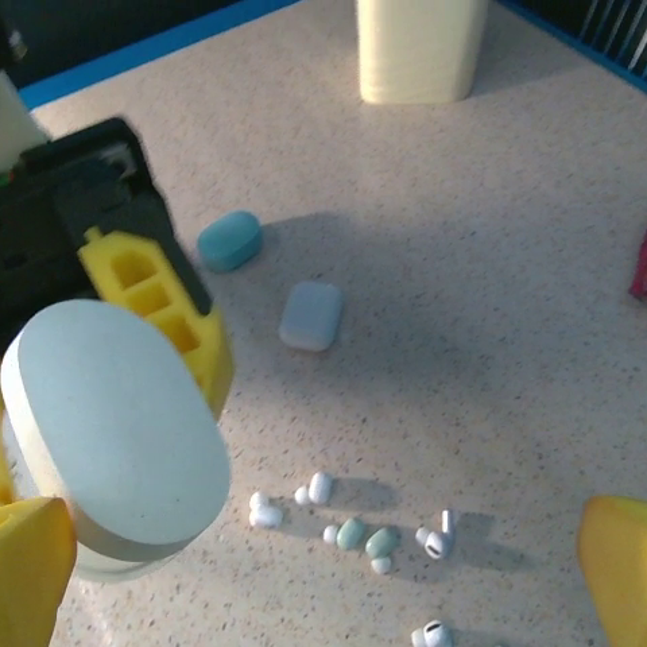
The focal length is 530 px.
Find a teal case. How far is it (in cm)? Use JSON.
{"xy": [231, 239], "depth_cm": 45.0}
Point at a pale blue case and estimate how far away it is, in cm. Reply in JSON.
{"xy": [312, 317], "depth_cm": 41.2}
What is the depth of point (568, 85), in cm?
56.2
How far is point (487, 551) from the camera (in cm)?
33.5
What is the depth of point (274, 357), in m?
0.418
